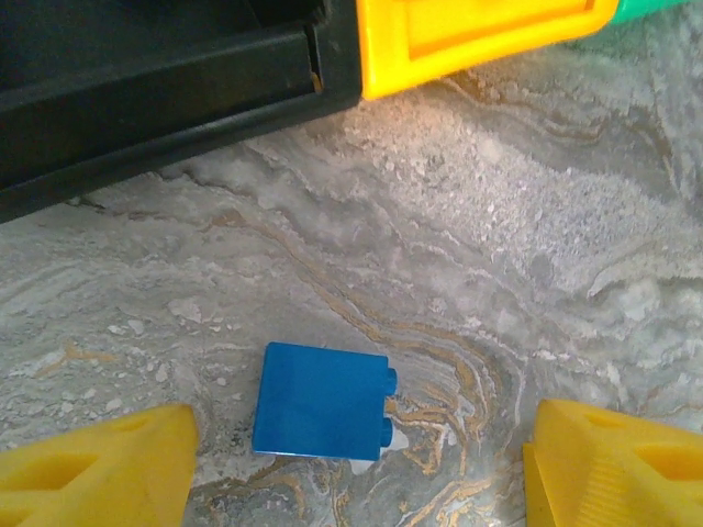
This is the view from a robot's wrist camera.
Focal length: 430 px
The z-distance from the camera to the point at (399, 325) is 16 cm.
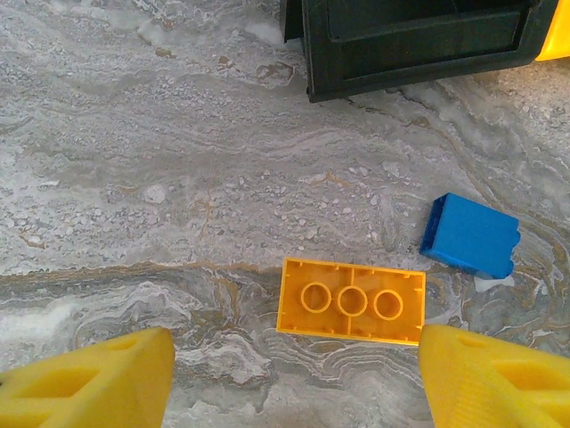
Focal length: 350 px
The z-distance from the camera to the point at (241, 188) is 18 cm.
